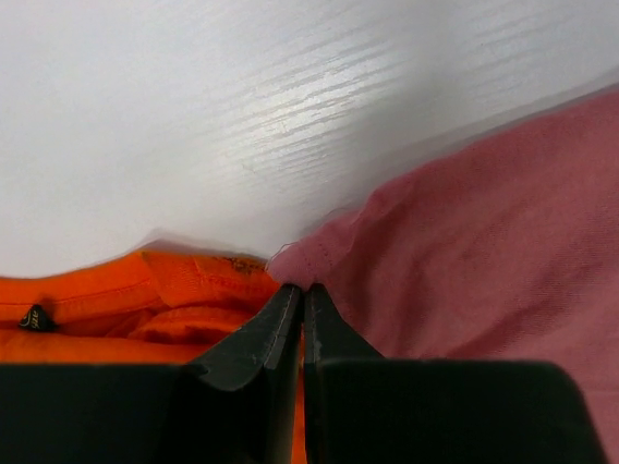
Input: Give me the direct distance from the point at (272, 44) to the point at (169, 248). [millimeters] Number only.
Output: 87
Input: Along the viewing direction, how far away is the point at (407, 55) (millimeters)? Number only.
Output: 128
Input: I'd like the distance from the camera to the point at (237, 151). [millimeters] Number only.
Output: 150
